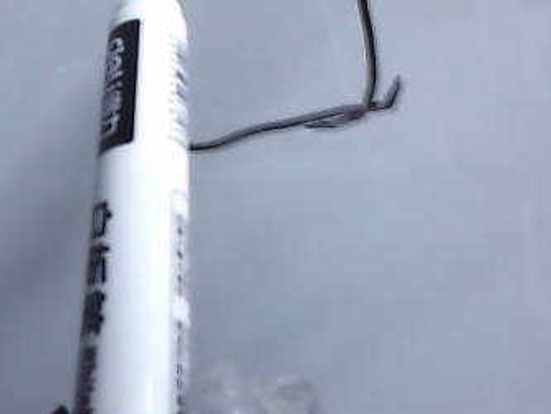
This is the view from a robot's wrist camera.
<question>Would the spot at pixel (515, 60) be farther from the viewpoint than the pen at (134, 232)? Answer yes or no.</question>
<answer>yes</answer>
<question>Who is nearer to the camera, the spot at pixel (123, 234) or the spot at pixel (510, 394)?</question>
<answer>the spot at pixel (123, 234)</answer>
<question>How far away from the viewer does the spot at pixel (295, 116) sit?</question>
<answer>about 22.8 cm</answer>
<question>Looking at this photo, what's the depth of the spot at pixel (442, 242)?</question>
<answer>about 24.4 cm</answer>
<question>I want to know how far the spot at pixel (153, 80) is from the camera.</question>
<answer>about 12.3 cm</answer>
